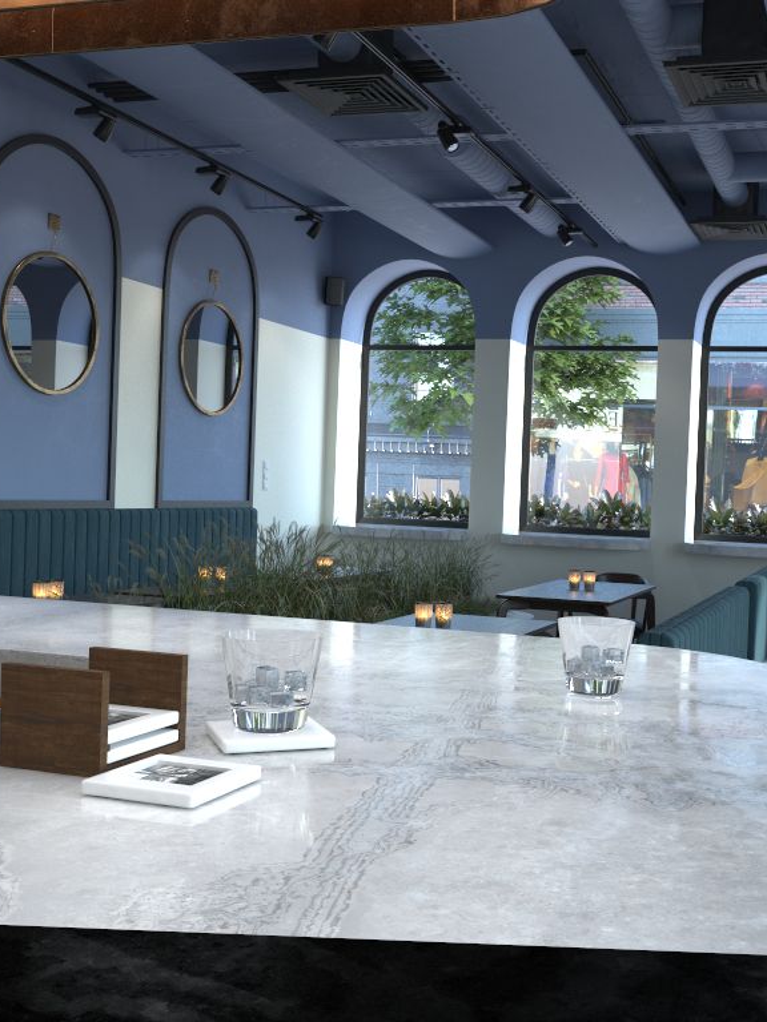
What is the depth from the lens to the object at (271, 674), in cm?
128.7
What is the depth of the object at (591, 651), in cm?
167.8
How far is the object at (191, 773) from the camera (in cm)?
120.5
